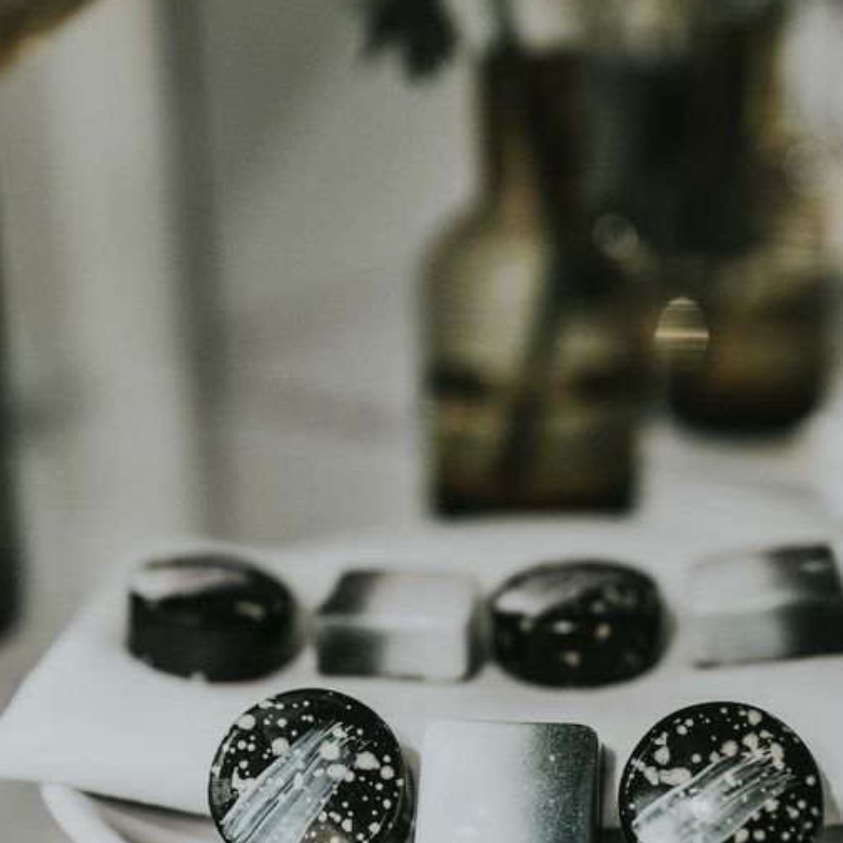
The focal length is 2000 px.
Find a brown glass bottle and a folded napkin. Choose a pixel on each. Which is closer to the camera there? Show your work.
Brown glass bottle: pixel (535, 316), depth ≈ 47.6 cm
Folded napkin: pixel (822, 698), depth ≈ 31.0 cm
Comparison: 31.0 < 47.6
Closer to the camera: folded napkin
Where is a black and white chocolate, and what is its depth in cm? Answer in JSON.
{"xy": [721, 807], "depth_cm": 27.9}
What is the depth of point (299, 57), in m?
0.60
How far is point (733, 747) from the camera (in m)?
0.28
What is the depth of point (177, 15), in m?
0.57
